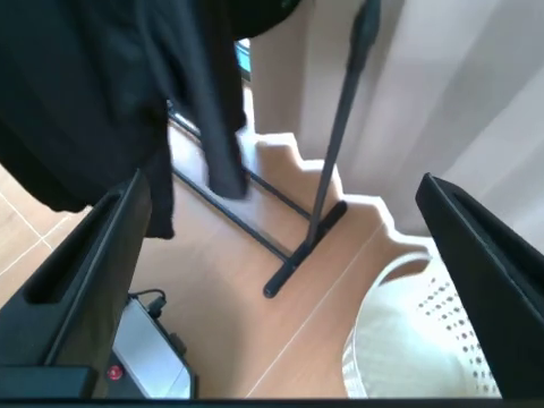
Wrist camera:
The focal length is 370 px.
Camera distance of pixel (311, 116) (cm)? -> 109.5cm
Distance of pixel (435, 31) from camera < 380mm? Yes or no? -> No
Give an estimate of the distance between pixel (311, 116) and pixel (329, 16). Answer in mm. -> 327mm
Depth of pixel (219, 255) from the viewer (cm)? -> 115.3cm
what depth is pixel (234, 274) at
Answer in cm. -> 112.6cm
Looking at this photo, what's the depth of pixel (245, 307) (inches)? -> 42.7in
